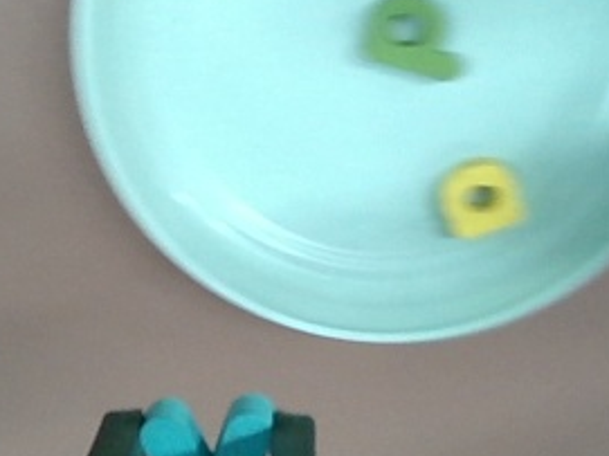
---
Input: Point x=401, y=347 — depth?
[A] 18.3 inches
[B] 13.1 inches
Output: [B] 13.1 inches
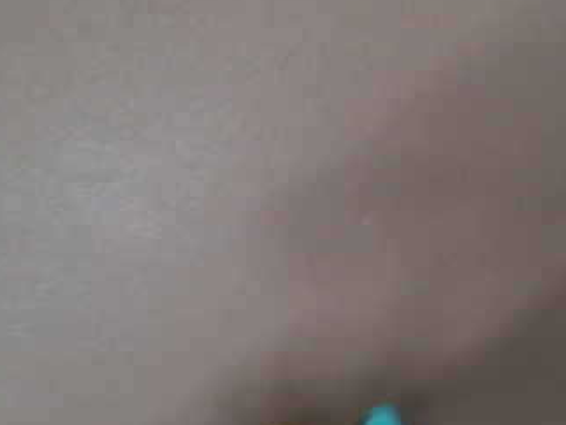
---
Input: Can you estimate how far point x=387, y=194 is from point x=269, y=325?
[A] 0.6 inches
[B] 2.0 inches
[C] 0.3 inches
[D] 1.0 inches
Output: [B] 2.0 inches
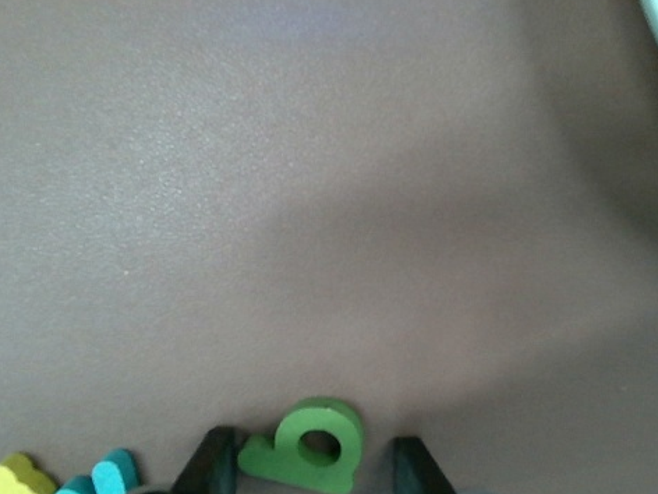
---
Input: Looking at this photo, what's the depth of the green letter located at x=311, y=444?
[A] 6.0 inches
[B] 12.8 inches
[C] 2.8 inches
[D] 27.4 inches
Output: [A] 6.0 inches
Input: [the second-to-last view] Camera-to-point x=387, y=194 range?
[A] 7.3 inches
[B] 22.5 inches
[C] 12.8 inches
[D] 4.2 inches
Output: [A] 7.3 inches
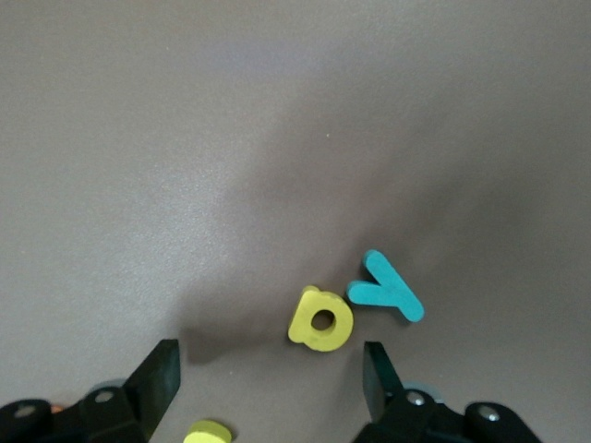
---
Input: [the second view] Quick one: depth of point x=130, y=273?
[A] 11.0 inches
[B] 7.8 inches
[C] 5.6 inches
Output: [B] 7.8 inches
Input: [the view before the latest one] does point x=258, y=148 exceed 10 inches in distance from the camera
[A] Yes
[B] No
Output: [B] No
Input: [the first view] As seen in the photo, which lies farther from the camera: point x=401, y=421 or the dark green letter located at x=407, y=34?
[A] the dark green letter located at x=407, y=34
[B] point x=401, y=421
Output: [B] point x=401, y=421
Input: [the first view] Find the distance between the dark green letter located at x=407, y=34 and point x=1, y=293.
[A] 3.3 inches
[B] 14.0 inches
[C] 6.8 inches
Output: [C] 6.8 inches
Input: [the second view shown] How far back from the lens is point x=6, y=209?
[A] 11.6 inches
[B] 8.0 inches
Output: [B] 8.0 inches
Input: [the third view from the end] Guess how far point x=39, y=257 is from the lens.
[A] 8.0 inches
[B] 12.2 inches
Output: [A] 8.0 inches
